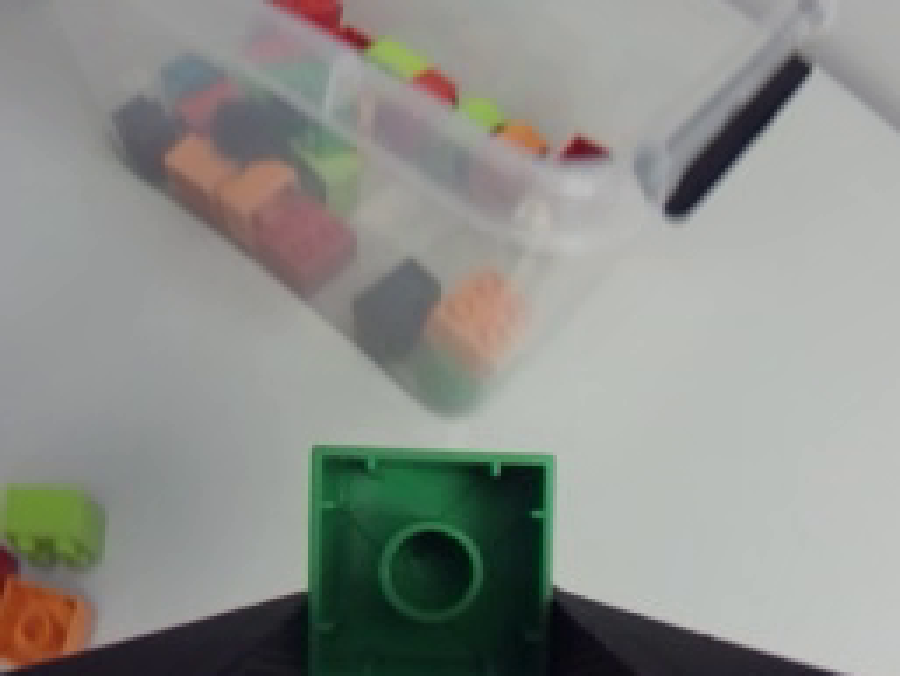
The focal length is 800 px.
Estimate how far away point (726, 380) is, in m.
0.349
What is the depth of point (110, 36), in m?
0.264
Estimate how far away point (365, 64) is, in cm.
16.7
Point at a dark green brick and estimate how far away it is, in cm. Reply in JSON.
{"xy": [432, 572], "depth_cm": 10.0}
